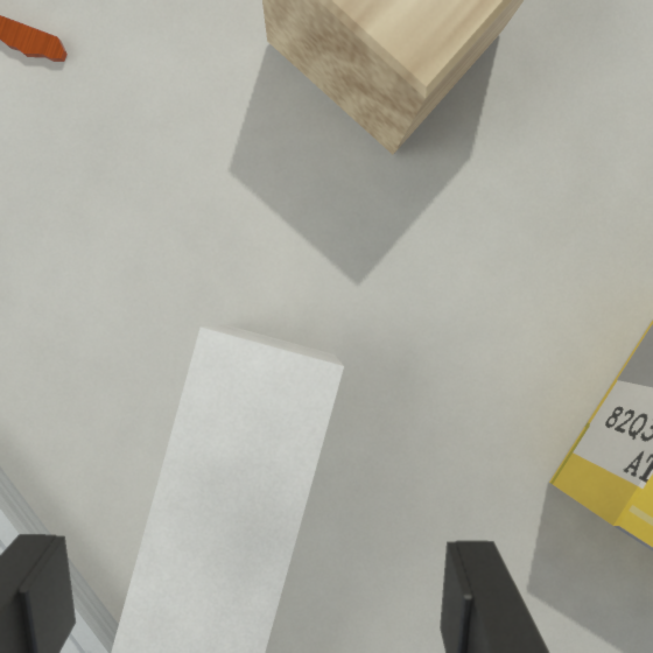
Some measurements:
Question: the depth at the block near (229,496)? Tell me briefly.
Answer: Close to 14.4 centimeters.

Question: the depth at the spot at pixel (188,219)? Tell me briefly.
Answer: Close to 18.4 centimeters.

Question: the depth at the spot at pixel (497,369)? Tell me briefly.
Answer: Close to 18.9 centimeters.

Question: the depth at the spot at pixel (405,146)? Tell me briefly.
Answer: Close to 18.6 centimeters.

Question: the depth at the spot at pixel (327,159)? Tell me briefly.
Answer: Close to 18.5 centimeters.

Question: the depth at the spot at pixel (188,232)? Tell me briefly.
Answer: Close to 18.4 centimeters.

